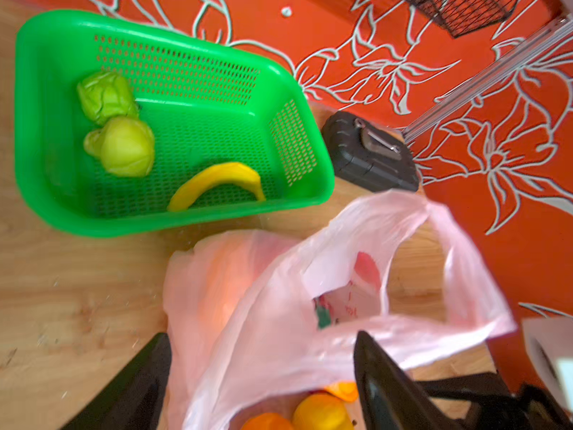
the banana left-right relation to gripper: Left
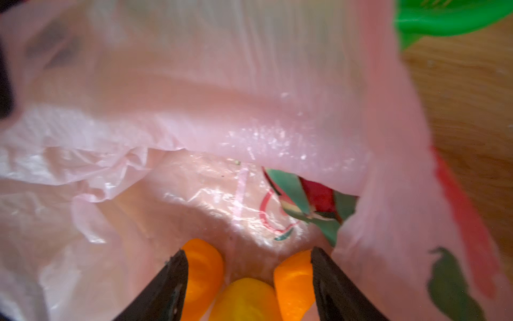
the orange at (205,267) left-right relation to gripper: Left
